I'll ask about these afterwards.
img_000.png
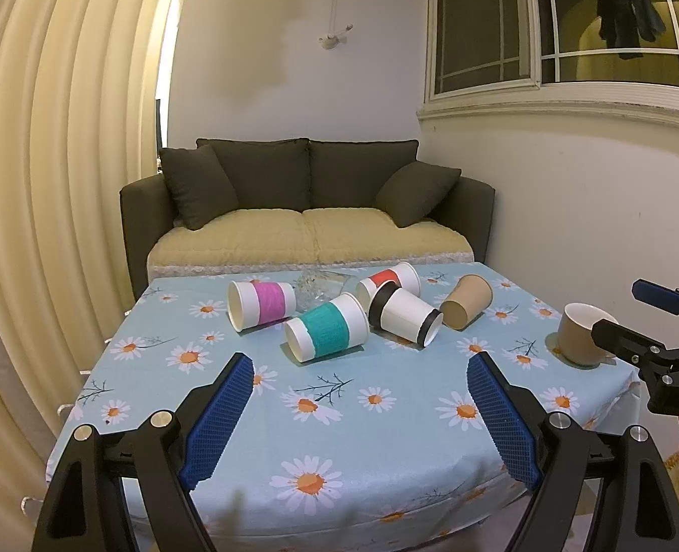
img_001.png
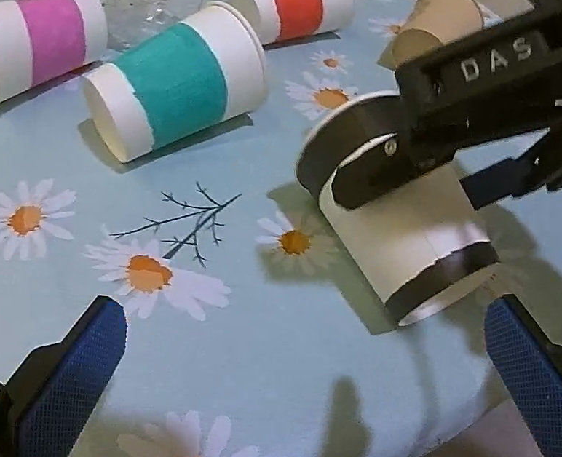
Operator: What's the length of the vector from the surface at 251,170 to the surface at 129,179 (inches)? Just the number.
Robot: 2.7
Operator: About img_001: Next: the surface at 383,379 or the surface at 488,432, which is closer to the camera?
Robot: surface at 383,379
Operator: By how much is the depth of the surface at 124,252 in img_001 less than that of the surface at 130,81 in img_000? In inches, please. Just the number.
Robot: 28.6
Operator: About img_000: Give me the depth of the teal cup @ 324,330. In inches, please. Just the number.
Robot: 14.3
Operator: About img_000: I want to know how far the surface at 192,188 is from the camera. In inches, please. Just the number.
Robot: 39.1
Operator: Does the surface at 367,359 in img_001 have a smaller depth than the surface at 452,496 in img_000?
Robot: Yes.
